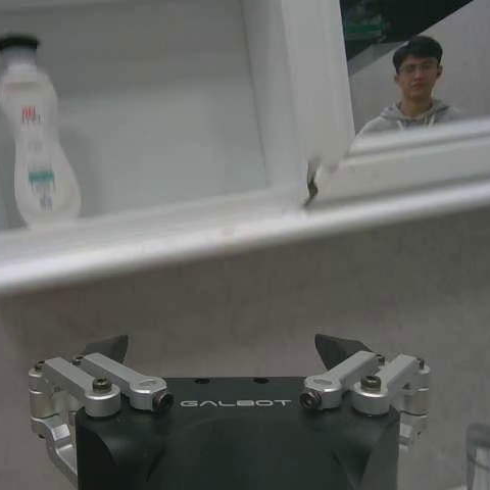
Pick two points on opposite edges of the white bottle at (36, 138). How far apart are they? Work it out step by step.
Physical size ≈ 15.4 cm
Endpoints: (17, 34), (52, 220)
Apparent size = √((52 − 17)² + (220 − 34)²) = 189 px
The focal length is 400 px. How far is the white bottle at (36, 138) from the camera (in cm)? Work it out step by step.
Distance = focal length × physical size ÷ apparent size = 400 × 15.4 ÷ 189 = 32.6 cm
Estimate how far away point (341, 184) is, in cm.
34.3
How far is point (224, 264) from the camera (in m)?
0.45
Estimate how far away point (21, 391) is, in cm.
42.7
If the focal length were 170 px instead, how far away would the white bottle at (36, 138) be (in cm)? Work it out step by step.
Distance = focal length × physical size ÷ apparent size = 170 × 15.4 ÷ 189 = 13.9 cm
